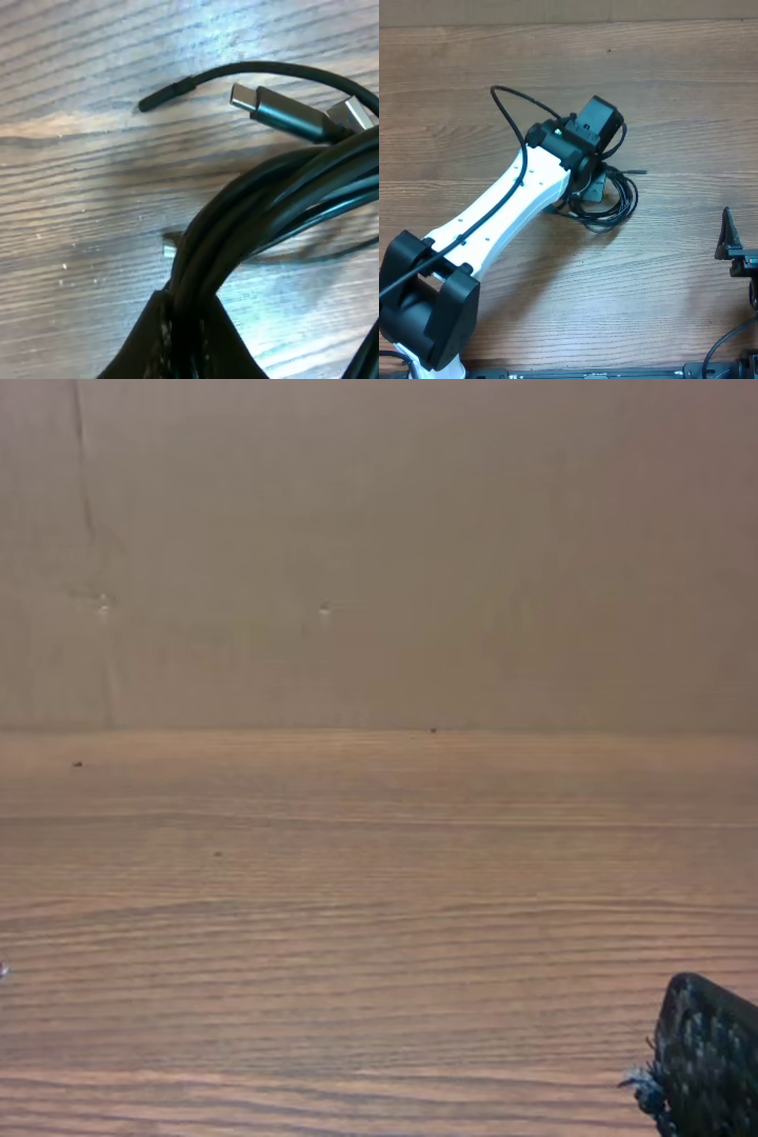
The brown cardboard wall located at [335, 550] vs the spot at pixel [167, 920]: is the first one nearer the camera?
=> no
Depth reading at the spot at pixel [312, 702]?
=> approx. 62.5 centimetres
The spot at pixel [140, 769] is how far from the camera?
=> approx. 54.5 centimetres
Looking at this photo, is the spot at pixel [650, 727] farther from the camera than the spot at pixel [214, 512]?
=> yes
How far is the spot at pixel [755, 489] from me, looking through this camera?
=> approx. 57.5 centimetres
